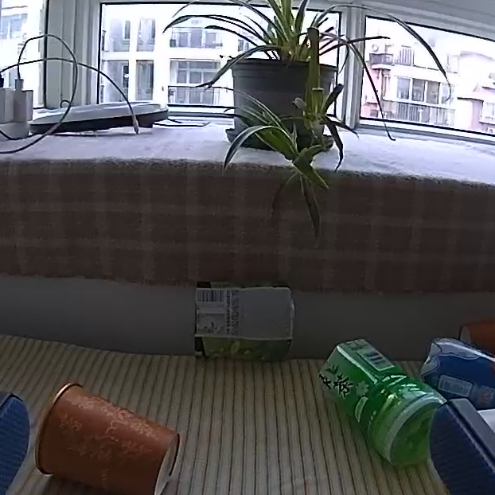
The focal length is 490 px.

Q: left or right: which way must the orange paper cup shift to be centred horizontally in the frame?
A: right
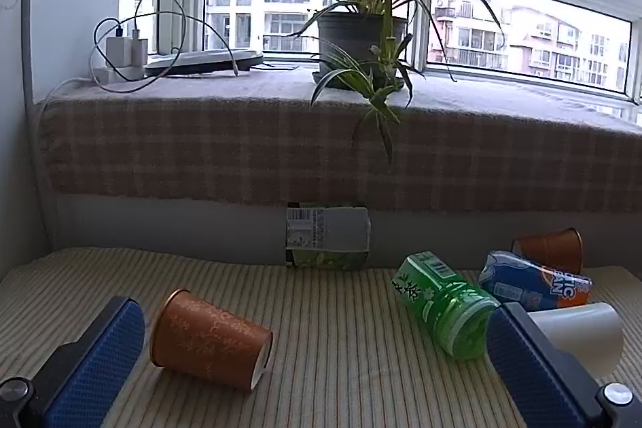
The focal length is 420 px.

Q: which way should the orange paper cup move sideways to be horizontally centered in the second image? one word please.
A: right
